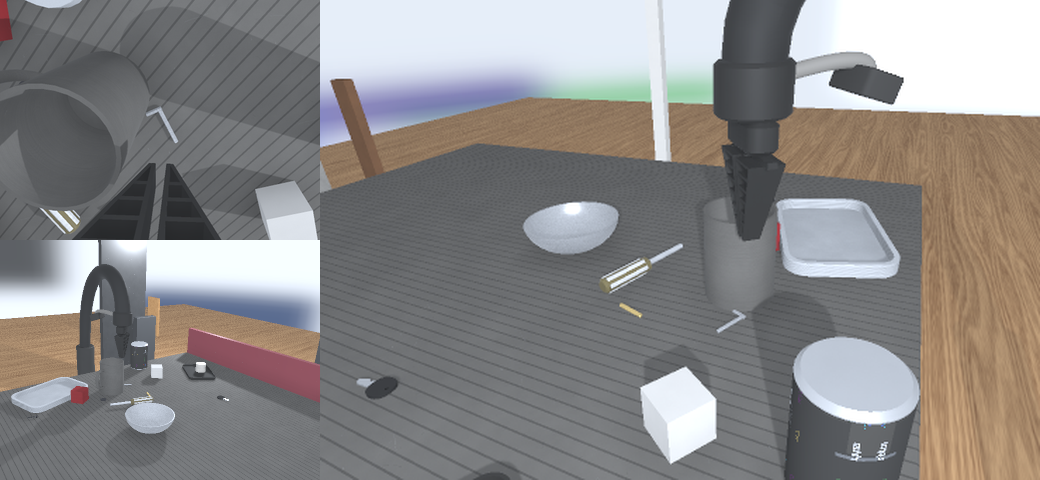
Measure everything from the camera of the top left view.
Which direction, left or right, aligns the end effector with the block seen at (286, 212)?
right
Along the gripper frame's vertical axis, how far is the block seen at (286, 212) from where the gripper points?
down 4 in
What is the current distance between the fingertips and the hex key?
4 in
Estimate the distance from the camera to the block seen at (286, 212).
10 in
